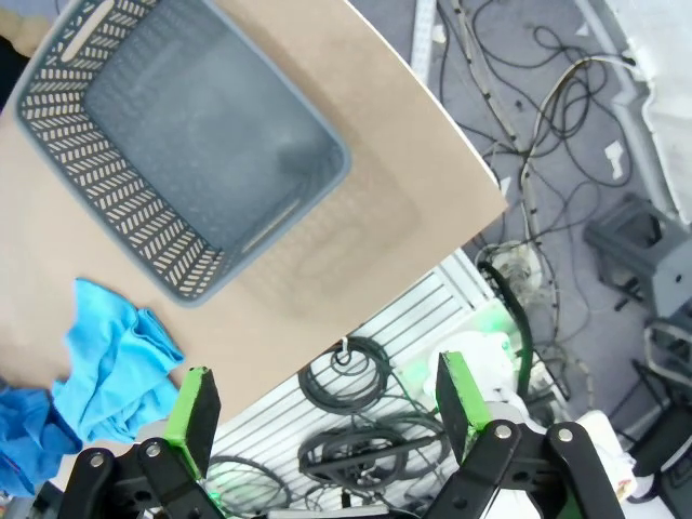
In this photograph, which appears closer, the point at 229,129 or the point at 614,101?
the point at 229,129

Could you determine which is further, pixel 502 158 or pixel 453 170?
pixel 502 158

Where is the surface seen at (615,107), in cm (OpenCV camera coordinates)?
(105.0, -63.4, 118.4)

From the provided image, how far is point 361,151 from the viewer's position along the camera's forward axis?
1.396ft

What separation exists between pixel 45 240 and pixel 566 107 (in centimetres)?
154.5

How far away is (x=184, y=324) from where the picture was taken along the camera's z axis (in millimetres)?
512

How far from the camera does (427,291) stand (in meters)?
0.66

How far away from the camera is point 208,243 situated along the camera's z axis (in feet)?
1.51

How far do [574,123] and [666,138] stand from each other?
1.292ft

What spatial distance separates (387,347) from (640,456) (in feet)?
5.48

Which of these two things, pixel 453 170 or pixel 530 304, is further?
pixel 530 304

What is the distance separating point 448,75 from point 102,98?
1084 mm

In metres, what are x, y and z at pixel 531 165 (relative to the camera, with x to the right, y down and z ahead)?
(0.669, -0.376, 1.282)

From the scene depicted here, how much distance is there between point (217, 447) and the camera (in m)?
0.81

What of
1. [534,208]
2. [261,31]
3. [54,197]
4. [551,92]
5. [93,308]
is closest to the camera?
[261,31]

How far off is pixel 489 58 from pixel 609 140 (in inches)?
23.41

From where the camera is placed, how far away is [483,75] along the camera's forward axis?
3.778 ft

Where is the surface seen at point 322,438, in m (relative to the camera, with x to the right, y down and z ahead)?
(-0.050, 0.357, 0.782)

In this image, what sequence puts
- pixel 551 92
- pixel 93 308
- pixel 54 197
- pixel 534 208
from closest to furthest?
pixel 54 197 → pixel 93 308 → pixel 551 92 → pixel 534 208

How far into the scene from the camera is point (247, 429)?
2.584 ft

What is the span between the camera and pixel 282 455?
82.3cm

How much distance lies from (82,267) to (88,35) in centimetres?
32.2

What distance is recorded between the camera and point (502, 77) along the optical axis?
1154mm
